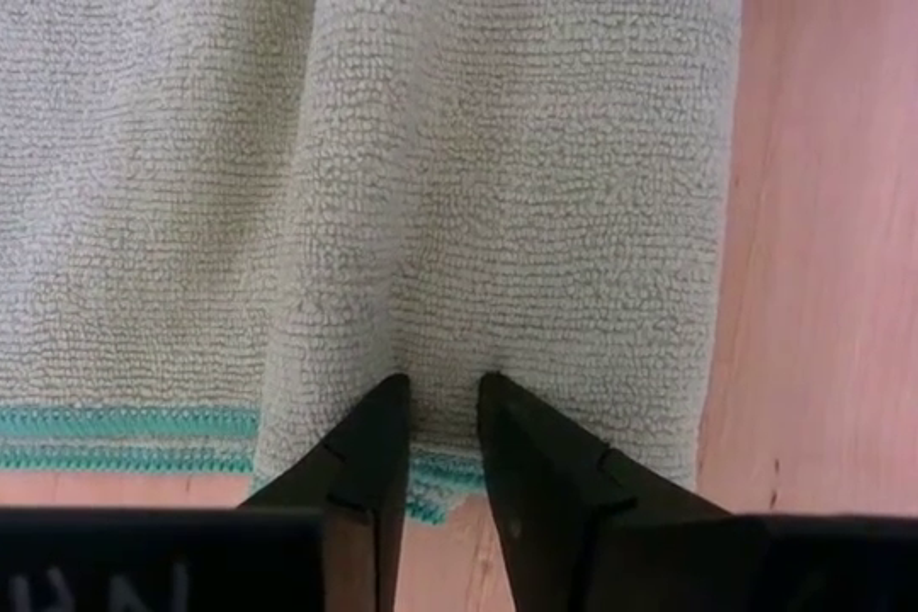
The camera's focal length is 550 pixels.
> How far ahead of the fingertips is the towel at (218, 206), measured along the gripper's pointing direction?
1.8 centimetres
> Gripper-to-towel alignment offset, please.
Left: 4.7 centimetres; up: 3.7 centimetres
